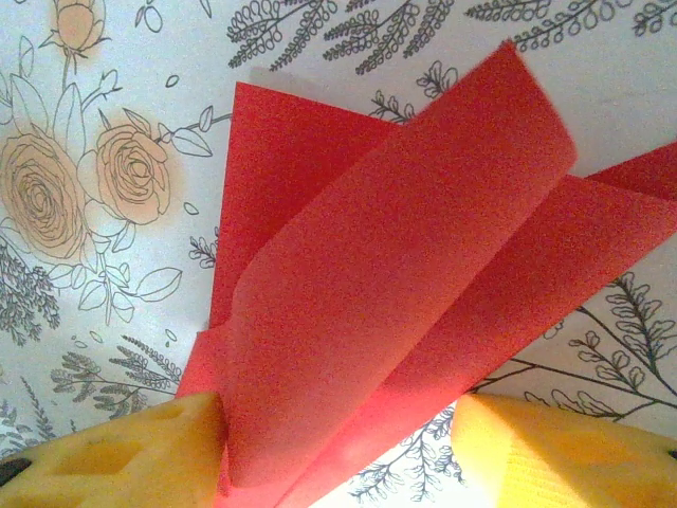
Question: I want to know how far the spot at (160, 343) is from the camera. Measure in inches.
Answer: approx. 4.8 in

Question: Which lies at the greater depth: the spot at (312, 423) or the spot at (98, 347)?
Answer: the spot at (98, 347)

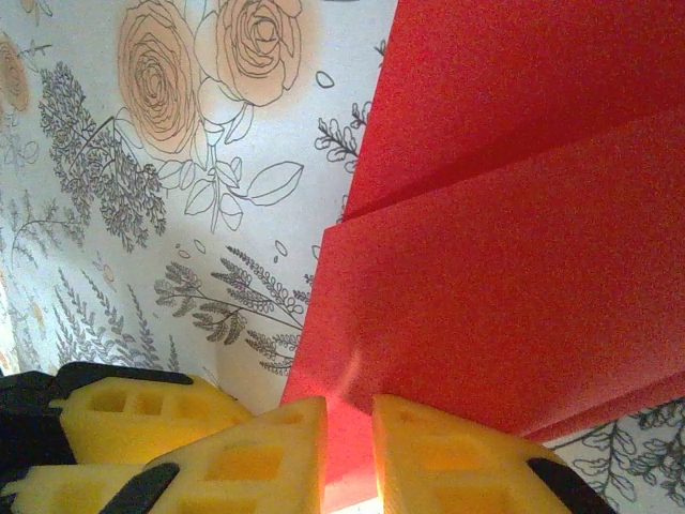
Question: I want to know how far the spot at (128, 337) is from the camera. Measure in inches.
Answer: approx. 7.0 in

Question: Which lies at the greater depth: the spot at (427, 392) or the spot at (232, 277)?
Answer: the spot at (232, 277)

